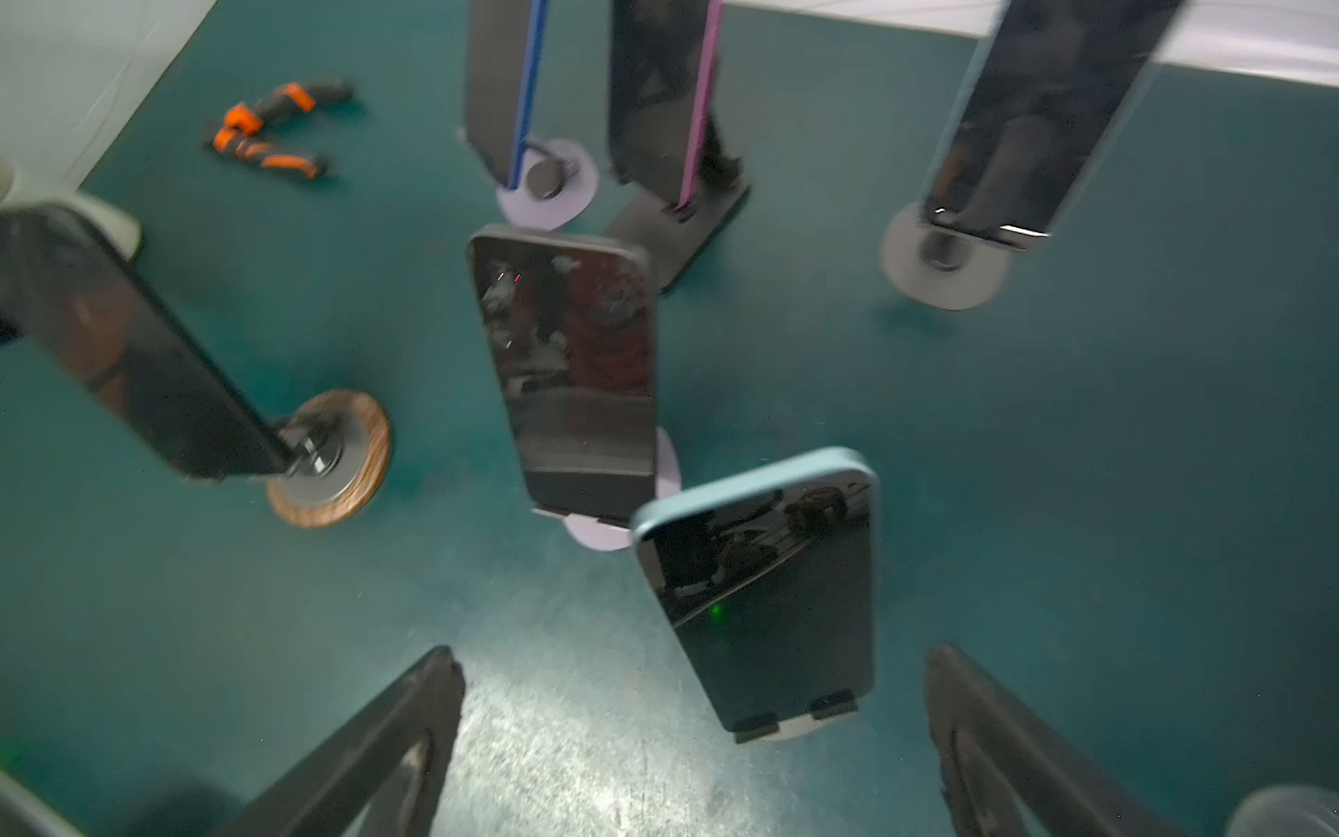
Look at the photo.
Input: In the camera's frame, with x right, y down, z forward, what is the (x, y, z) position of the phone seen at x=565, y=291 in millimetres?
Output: (-47, -40, 177)
